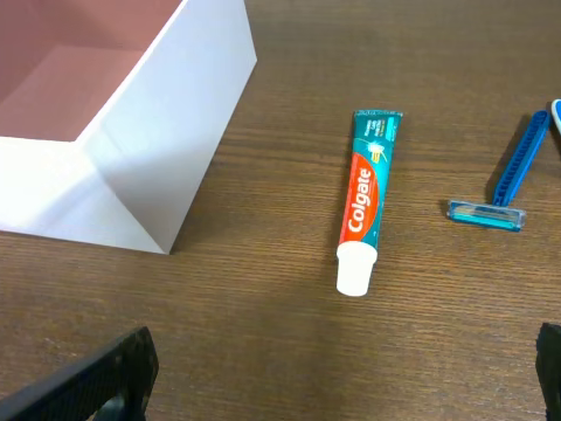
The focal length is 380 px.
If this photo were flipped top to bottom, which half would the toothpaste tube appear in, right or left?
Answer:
right
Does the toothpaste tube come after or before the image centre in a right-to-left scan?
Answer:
before
